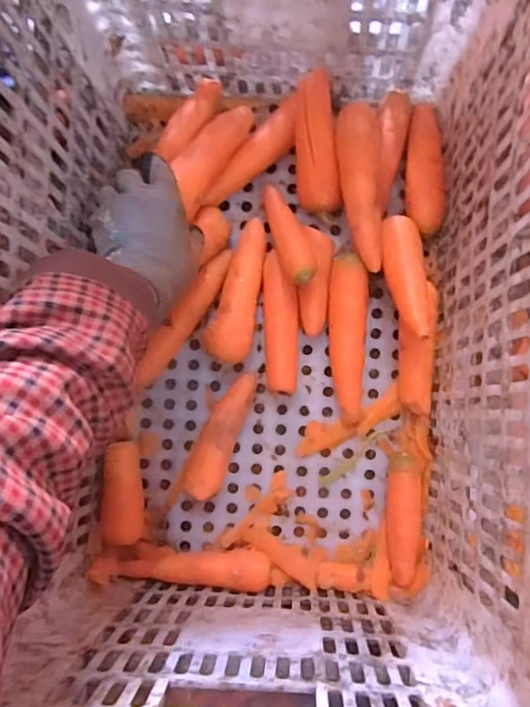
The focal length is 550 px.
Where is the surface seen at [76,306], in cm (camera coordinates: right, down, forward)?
(-10.8, -2.5, 33.2)

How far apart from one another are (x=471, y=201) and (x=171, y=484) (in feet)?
1.231

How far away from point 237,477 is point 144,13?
407mm

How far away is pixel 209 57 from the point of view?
0.527 metres

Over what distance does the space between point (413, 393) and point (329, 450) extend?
0.329 feet

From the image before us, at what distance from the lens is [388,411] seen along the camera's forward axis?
528mm

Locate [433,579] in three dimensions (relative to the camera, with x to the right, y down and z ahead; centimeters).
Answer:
(15.3, 20.5, 47.1)

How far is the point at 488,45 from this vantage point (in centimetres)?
43.4

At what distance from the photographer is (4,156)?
0.365 metres

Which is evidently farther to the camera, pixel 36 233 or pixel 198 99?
pixel 198 99

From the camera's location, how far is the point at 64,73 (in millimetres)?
451

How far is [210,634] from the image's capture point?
0.403 m

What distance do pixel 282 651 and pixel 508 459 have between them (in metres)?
0.208

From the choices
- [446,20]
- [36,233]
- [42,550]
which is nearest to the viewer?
[42,550]

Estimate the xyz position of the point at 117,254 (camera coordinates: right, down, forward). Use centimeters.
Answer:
(-10.5, -6.8, 41.6)

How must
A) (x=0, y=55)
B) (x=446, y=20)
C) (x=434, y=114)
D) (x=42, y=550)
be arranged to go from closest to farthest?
(x=42, y=550) < (x=0, y=55) < (x=446, y=20) < (x=434, y=114)

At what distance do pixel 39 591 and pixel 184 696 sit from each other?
349mm

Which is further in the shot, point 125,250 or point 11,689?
point 125,250

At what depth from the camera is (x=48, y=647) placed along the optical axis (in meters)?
0.376

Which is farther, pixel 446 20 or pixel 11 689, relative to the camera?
pixel 446 20

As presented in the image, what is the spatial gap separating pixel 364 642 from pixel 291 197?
0.413 metres

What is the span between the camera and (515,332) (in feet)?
1.095

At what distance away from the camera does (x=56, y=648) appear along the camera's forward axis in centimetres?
37.6
